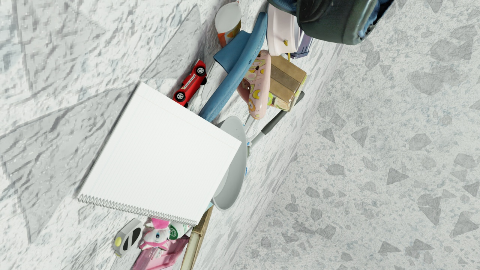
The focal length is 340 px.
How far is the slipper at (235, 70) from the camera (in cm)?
58.8
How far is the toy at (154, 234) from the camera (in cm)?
72.7
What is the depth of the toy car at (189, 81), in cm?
56.4
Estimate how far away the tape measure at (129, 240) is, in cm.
64.5
